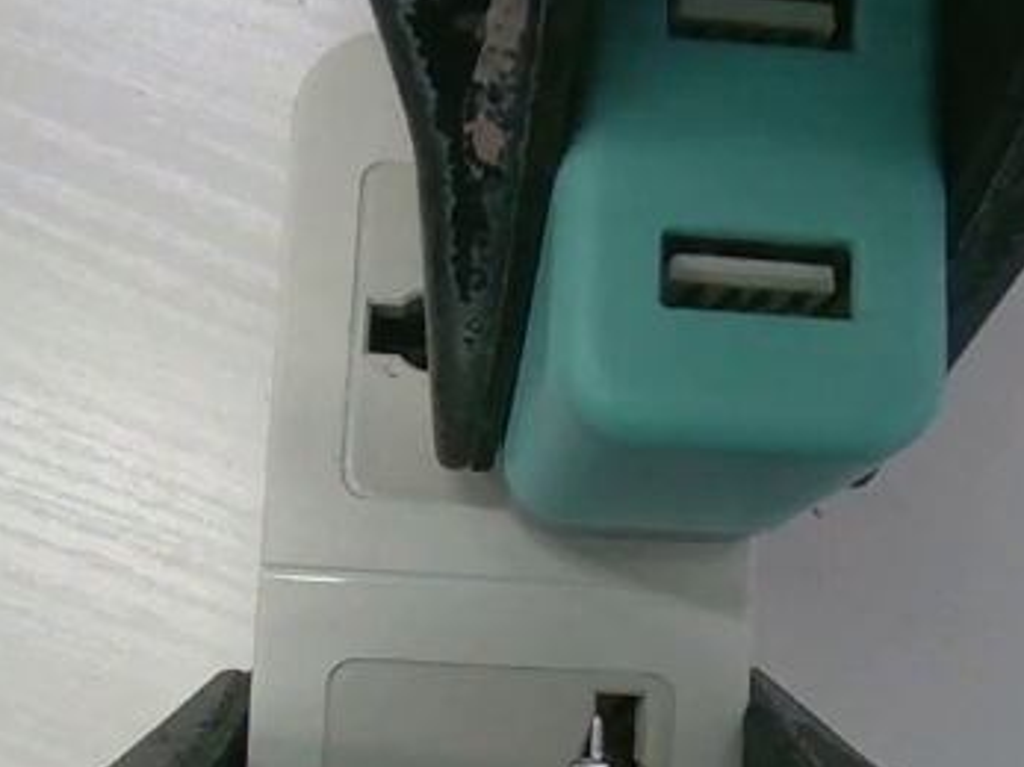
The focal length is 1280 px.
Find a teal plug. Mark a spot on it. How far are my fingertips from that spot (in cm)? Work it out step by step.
Where the fingertips would meet: pixel (490, 691), depth: about 15.0 cm
Teal plug: pixel (727, 219), depth: about 8.0 cm
Ahead = object depth - fingertip depth = 8.0 - 15.0 = -7.0 cm
Right of the fingertips: about 1.6 cm
Down from the fingertips: about -3.7 cm
Straight-line distance = sqrt(ahead^2 + right^2 + down^2) = sqrt((-7.0)^2 + 1.6^2 + (-3.7)^2) = 8.1 cm
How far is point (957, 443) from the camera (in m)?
0.200
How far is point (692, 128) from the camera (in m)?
0.080
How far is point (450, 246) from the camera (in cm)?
8.7
